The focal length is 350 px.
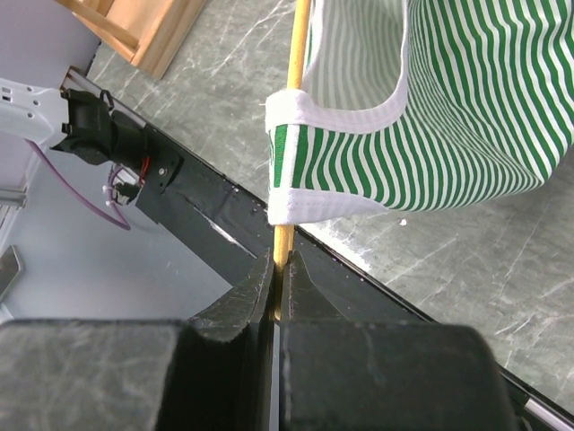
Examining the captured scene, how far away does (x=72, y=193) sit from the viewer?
0.671 m

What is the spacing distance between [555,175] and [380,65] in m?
0.279

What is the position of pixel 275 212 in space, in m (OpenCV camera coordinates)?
(-0.006, 0.000, 0.119)

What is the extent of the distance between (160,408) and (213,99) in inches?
22.20

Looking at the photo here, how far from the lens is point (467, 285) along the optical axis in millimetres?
368

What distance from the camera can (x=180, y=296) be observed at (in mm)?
531

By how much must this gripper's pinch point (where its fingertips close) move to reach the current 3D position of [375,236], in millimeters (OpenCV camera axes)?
(101, 8, 267)

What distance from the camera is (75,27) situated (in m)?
0.691

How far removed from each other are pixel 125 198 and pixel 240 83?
0.924 ft

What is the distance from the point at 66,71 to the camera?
28.52 inches

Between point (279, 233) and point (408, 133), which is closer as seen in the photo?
point (279, 233)

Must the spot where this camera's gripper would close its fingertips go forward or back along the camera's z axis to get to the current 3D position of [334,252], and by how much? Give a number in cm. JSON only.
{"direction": "forward", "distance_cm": 28.7}

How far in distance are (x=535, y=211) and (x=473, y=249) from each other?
0.225 feet

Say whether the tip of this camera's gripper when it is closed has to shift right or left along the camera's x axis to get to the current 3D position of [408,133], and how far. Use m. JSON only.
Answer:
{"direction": "right", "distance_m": 0.062}

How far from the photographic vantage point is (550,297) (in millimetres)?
336

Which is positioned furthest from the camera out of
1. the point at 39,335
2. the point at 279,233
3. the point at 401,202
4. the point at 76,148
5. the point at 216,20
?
the point at 216,20

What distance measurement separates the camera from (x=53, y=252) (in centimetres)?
68.7

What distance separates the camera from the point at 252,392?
0.061 m

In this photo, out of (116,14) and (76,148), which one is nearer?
(76,148)

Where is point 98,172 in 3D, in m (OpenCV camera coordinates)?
(-0.364, -0.076, 0.650)

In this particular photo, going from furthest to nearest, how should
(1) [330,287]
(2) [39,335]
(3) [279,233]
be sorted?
(1) [330,287]
(3) [279,233]
(2) [39,335]

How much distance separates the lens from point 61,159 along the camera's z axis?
708 mm

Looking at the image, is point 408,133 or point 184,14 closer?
point 408,133

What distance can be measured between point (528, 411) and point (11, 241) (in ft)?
3.113

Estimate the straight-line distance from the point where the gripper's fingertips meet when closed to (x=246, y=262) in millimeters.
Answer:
345

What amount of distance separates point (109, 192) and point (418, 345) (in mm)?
680

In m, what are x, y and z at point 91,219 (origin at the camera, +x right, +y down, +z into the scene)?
(-0.371, 0.011, 0.642)
